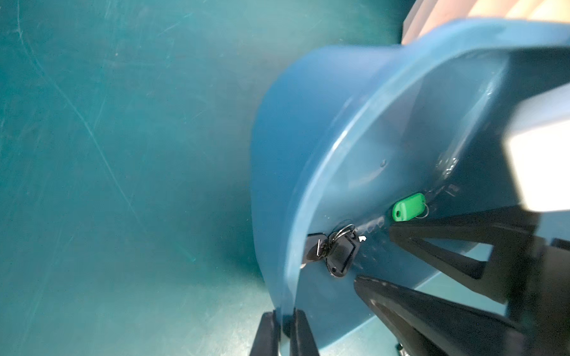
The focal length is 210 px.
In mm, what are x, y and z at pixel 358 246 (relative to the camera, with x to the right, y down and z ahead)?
(61, 54, 174)

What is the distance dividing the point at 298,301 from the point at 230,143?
12.9cm

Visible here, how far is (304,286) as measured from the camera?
159 millimetres

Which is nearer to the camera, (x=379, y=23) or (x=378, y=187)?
(x=378, y=187)

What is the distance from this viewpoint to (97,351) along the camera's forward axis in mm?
130

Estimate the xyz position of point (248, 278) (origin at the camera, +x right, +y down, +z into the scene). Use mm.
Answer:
(-28, 74, 164)

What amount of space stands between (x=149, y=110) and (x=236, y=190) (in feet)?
0.298

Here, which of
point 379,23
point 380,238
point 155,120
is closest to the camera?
point 155,120

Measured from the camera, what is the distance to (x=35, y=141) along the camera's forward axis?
0.479 feet

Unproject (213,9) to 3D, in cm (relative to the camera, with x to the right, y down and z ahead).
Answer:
(-6.8, -15.0, 21.1)

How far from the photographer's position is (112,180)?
0.504ft

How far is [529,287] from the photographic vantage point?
10.3 centimetres

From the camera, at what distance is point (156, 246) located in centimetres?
15.2

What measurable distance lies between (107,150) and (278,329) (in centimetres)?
16.6

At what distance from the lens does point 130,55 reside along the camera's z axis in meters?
0.178

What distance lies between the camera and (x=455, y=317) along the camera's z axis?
0.309 ft

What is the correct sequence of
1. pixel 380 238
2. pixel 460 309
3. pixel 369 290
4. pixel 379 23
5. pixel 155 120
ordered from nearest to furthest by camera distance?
pixel 460 309 < pixel 369 290 < pixel 155 120 < pixel 380 238 < pixel 379 23

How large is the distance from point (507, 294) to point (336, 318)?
98 millimetres

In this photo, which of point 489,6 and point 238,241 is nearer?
point 238,241

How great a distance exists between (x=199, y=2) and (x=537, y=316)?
12.27 inches

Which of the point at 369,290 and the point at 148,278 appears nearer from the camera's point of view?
the point at 369,290

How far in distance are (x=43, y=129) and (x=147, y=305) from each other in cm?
13.4

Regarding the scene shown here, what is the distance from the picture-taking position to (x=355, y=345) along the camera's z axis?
6.97 inches
